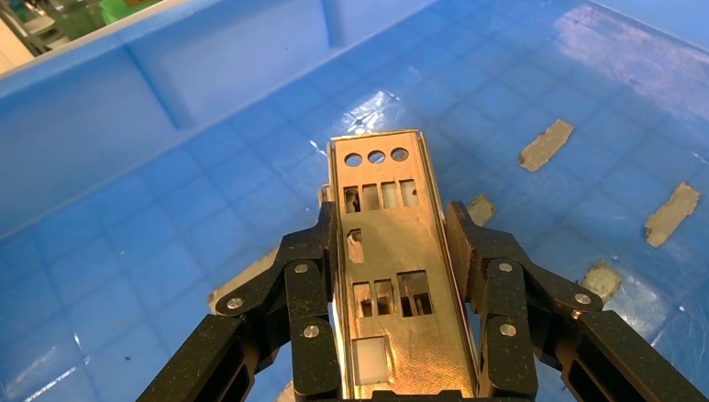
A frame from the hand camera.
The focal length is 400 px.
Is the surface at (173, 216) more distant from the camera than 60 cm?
No
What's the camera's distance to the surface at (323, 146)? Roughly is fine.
25 cm
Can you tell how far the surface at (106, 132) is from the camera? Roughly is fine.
23 cm
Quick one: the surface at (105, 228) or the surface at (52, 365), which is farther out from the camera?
The surface at (105, 228)
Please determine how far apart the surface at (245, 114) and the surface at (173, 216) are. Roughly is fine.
8 cm
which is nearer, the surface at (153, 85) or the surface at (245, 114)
The surface at (153, 85)
